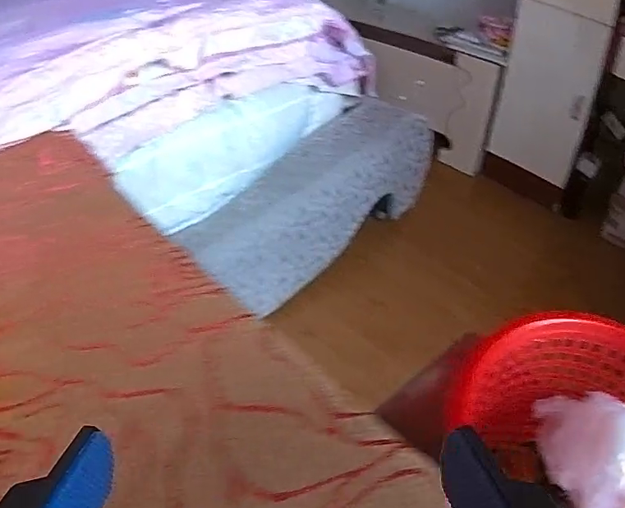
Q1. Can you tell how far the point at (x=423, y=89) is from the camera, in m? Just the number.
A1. 1.567

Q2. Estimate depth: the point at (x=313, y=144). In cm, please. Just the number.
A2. 103.3

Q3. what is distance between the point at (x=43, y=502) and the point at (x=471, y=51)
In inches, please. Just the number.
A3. 61.7

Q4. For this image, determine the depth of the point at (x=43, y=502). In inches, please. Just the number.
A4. 2.9

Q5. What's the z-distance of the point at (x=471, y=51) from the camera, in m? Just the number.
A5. 1.393

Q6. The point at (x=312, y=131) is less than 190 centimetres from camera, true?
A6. yes

